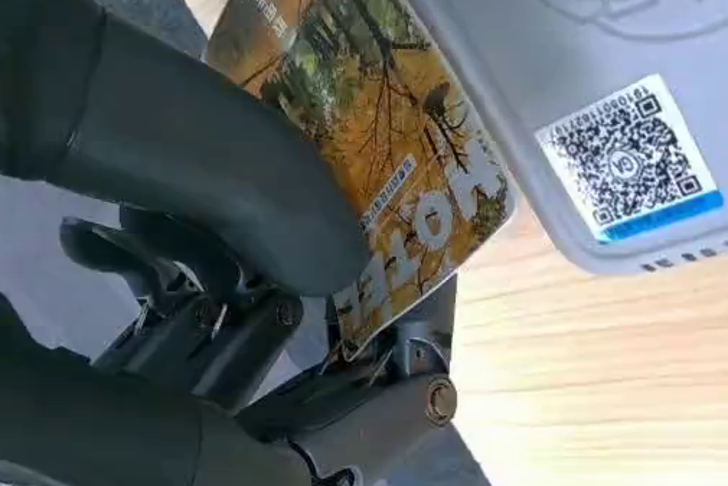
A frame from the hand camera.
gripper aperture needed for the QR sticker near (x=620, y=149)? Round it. 2 cm
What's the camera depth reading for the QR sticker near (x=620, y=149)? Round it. 10 cm
